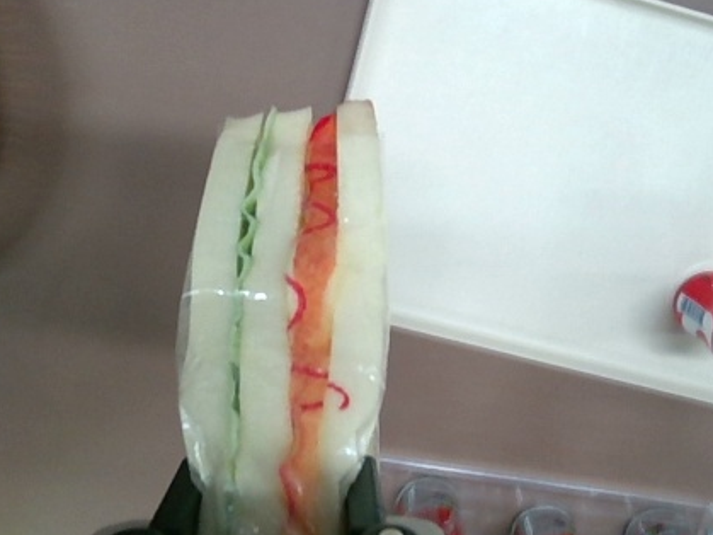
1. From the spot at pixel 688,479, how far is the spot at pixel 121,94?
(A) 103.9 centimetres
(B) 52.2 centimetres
B
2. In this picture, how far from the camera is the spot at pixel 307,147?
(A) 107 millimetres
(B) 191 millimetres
B
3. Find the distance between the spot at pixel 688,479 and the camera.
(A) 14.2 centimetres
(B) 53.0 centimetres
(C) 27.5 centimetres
B
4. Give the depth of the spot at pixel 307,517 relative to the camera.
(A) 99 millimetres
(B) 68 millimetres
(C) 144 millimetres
C
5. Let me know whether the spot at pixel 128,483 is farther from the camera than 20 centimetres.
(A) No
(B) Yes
B
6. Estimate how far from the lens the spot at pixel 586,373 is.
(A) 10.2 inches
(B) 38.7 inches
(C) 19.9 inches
C
